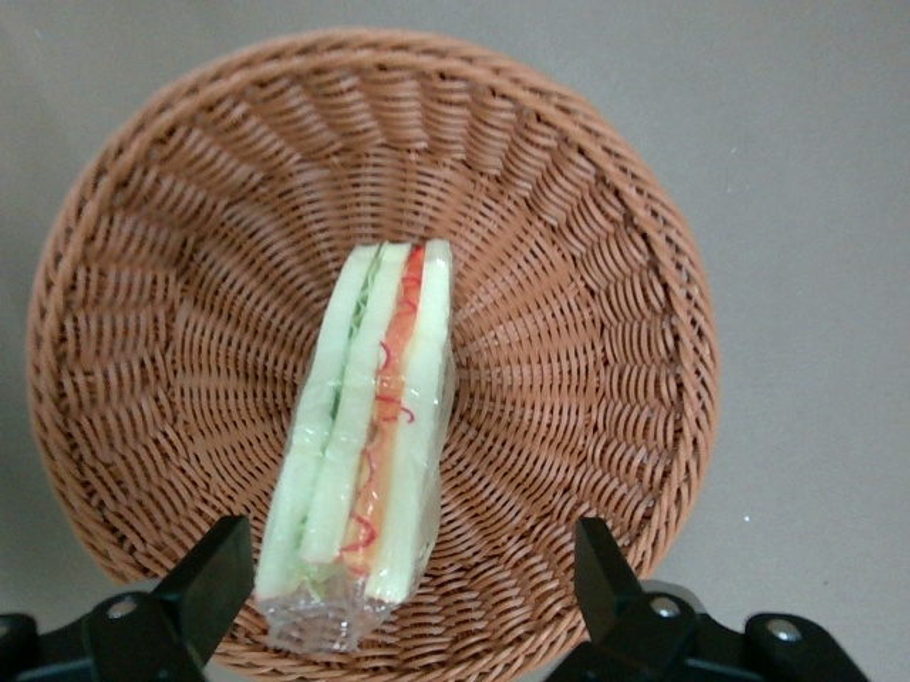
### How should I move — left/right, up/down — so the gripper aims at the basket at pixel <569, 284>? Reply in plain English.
Needs 7 centimeters right and 6 centimeters up to point at the basket at pixel <569, 284>.

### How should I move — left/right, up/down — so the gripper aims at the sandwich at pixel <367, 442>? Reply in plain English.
Needs 2 centimeters left and 2 centimeters up to point at the sandwich at pixel <367, 442>.

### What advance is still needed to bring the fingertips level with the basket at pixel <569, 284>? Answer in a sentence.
I'd say 11 centimeters.

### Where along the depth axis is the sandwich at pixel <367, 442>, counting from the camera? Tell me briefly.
Roughly 19 centimeters from the viewpoint.

